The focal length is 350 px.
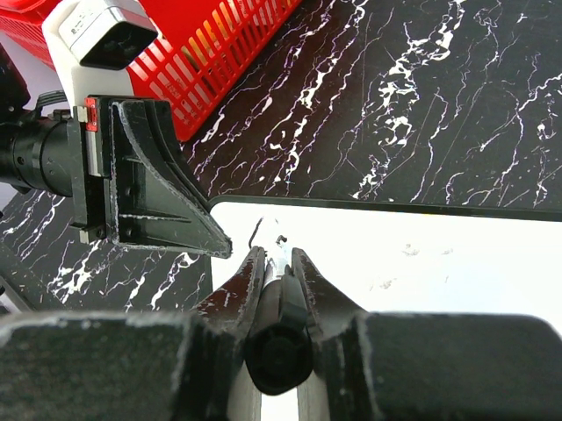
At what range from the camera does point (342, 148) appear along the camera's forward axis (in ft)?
1.316

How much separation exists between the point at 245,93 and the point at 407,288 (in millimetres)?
390

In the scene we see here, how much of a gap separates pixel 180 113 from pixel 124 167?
242mm

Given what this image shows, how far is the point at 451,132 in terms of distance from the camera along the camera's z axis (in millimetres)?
365

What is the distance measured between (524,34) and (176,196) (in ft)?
1.411

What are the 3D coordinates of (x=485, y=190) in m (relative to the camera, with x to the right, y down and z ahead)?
(0.192, -0.023, 0.327)

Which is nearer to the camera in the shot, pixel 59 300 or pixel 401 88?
pixel 401 88

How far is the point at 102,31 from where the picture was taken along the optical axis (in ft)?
0.640

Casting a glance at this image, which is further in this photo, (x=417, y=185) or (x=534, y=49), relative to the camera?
(x=534, y=49)

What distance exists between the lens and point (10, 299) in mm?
468

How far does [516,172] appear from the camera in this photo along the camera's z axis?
325mm

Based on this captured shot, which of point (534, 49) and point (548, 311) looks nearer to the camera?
point (548, 311)

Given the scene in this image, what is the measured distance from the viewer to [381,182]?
36.6cm

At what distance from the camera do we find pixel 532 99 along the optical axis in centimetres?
35.2

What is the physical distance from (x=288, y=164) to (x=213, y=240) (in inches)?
8.00

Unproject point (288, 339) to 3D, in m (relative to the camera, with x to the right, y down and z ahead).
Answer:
(0.001, 0.027, 0.074)

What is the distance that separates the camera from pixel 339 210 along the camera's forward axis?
0.202m
